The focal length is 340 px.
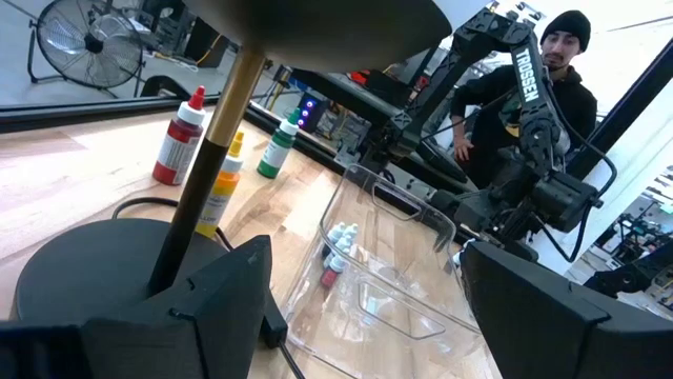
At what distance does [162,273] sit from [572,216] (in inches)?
20.35

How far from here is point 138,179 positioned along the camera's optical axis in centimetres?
39.7

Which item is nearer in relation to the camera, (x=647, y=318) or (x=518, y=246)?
(x=647, y=318)

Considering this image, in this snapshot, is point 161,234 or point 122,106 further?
point 122,106

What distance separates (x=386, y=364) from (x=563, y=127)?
1.477ft

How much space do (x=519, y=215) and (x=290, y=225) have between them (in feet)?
1.145

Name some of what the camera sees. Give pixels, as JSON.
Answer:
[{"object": "person", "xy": [556, 47]}]

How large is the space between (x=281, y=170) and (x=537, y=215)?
1.426 ft

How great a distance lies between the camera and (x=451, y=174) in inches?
33.20

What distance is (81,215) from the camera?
30.8 centimetres

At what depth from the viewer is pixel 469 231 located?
2.072 feet

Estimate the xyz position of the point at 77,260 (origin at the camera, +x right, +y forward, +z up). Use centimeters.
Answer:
(-17.8, 22.9, -4.6)

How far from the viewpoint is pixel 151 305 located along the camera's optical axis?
6.1 cm

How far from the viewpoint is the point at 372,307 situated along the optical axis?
352 millimetres

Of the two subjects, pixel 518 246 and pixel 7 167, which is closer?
pixel 7 167

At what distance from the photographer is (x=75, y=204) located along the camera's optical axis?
31.5cm

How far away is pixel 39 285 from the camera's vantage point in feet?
0.670

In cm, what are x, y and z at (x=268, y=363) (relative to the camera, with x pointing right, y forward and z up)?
(-5.6, 26.6, -13.4)
